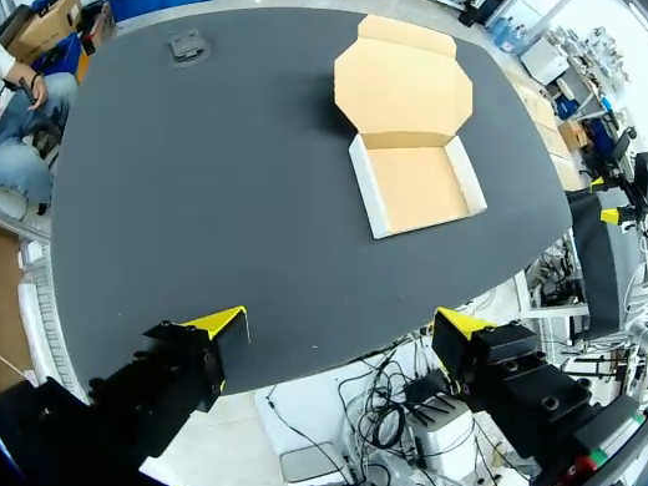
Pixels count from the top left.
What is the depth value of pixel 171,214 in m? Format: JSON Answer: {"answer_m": 0.294}
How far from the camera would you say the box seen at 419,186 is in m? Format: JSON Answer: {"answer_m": 0.387}
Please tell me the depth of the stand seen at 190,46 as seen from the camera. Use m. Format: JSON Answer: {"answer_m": 0.326}
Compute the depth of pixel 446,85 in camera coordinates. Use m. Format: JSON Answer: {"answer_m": 0.339}
